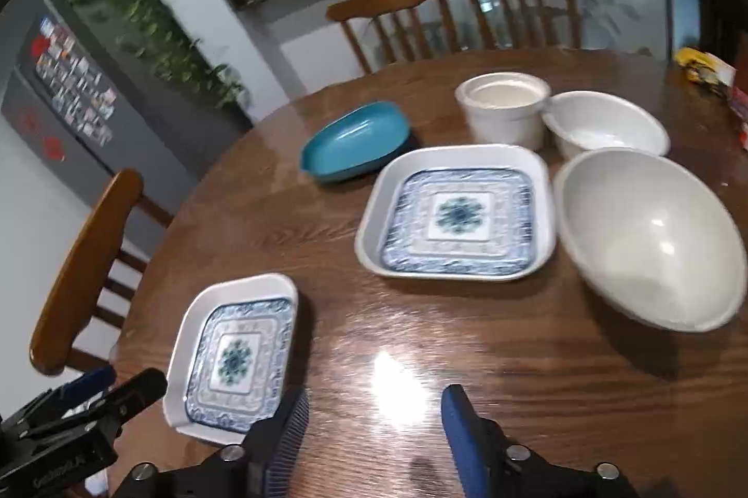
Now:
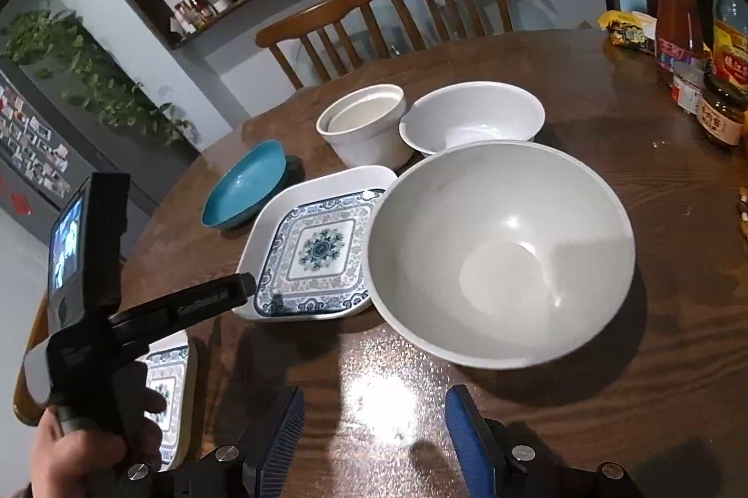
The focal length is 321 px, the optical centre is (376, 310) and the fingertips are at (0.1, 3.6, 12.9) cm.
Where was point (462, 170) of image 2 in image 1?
[619, 170]
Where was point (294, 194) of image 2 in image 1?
[424, 157]
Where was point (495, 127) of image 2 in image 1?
[620, 137]
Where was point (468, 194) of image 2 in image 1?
[619, 191]
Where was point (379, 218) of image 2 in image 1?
[563, 193]
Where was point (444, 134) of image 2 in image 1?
[576, 134]
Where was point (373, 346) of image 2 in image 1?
[529, 313]
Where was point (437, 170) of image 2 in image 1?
[600, 165]
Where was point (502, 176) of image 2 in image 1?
[646, 184]
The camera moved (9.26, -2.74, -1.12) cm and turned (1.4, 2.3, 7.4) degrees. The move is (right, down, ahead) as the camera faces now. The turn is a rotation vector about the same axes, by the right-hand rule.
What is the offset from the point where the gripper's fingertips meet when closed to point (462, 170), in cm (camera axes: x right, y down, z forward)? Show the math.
Match in image 1: (619, 170)
Lens distortion: too large to triangulate
Depth by eye ≈ 17.9 cm
Right of the camera ≈ 5.3 cm
Down from the camera ≈ -8.6 cm
From the fingertips = (right, down, depth) - fingertips = (5.3, -8.6, 17.9) - (0.1, 3.6, 12.9) = (5.2, -12.2, 5.0) cm
Between the fingers? no
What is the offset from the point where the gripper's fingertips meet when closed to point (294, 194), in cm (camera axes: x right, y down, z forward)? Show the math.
Match in image 1: (424, 157)
Lens distortion: too large to triangulate
Depth by eye ≈ 28.8 cm
Right of the camera ≈ -7.9 cm
Down from the camera ≈ -11.2 cm
From the fingertips = (right, down, depth) - fingertips = (-7.9, -11.2, 28.8) - (0.1, 3.6, 12.9) = (-8.0, -14.8, 15.9) cm
Between the fingers? no
